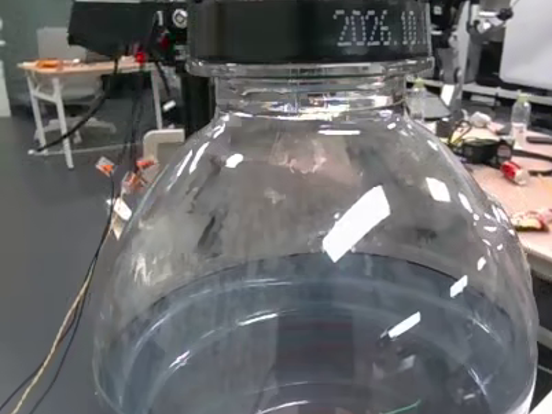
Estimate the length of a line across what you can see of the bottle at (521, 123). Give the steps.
Real span ≈ 20.5 cm
Edge pixels: (521, 92), (521, 146)
Span in the image = 146 − 92 = 54 px
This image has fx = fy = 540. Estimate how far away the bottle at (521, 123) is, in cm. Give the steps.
Distance from the camera = focal length × real span ÷ span in the image = 540 × 20.5 ÷ 54 = 205.0 cm
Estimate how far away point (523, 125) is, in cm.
211.6
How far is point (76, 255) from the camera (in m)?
2.934
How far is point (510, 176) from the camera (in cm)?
175.9
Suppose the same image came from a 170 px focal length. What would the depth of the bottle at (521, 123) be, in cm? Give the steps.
Distance from the camera = focal length × real span ÷ span in the image = 170 × 20.5 ÷ 54 = 64.5 cm
